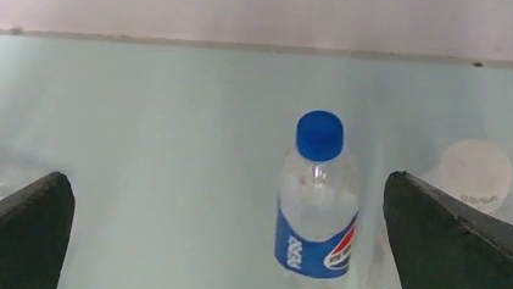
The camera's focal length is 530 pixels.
Q: Is the 0.013 m opening of the gripper too small for the blue cap at pixel (319,127)?
A: Yes.
Q: Which horizontal direction in the frame leads the blue cap at pixel (319,127) to the white cap at pixel (473,172)?
A: Right.
Q: The white cap at pixel (473,172) remains still. In the picture, must the blue cap at pixel (319,127) travel down or up to get to it?
A: Down.
